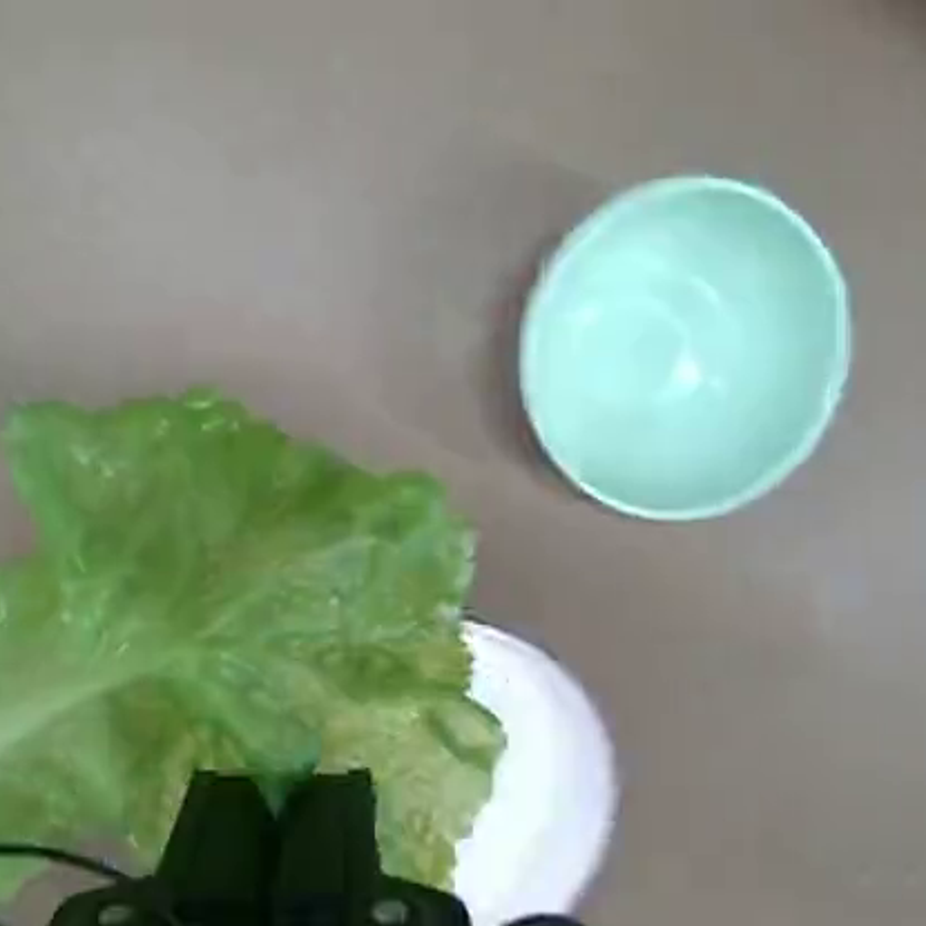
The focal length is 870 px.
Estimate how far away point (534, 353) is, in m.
0.326
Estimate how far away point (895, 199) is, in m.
0.354
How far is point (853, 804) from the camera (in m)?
0.421
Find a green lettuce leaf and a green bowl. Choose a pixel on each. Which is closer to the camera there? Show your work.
Green lettuce leaf: at (224, 652), depth ≈ 14.1 cm
Green bowl: at (683, 358), depth ≈ 35.2 cm
Comparison: 14.1 < 35.2
Closer to the camera: green lettuce leaf
